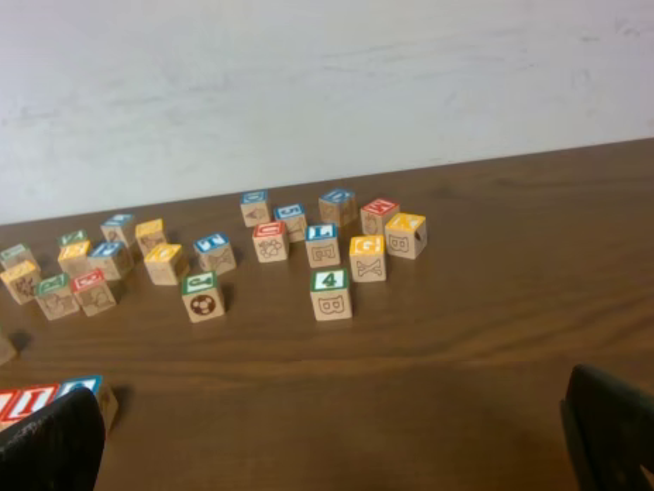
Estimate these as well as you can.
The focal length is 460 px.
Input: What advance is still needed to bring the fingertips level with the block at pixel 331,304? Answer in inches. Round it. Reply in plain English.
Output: 10 inches or so.
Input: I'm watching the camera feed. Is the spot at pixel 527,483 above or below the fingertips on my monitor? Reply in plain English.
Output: The spot at pixel 527,483 appears below the fingertips in the camera image.
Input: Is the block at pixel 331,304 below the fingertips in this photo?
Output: No.
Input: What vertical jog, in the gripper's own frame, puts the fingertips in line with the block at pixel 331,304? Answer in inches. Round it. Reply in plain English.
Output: Move the gripper 5 inches down.
